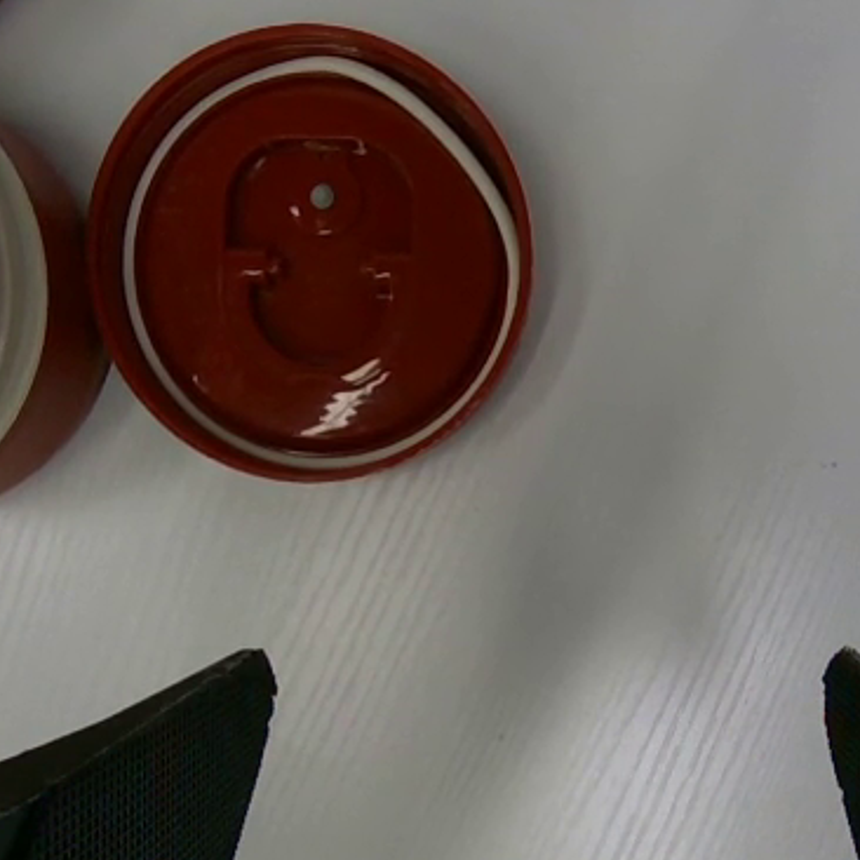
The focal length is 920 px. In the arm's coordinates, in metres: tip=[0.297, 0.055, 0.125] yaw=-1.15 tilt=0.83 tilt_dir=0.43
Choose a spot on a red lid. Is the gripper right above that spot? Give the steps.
Red lid: pixel (311, 238)
Where the gripper would land: (551, 596)
Offset right in the image ≈ -0.064 m
Offset up in the image ≈ 0.097 m
Image right, in the arm's axes = (cos(yaw), sin(yaw)) = (cos(-1.15), sin(-1.15)) = (0.408, -0.913)
Image up, in the arm's axes = (-sin(yaw), cos(yaw)) = (0.913, 0.408)
Move = offset right × image right + offset up × image up = -0.064 × (0.408, -0.913) + 0.097 × (0.913, 0.408) = (0.062, 0.098) m
New position = tip + move = (0.297, 0.055) + (0.062, 0.098) = (0.359, 0.153) m
Length of the move = √(0.062² + 0.098²) = 0.116 m
Lined up (within 0.02 m)? 0.116 ≥ 0.02, so no
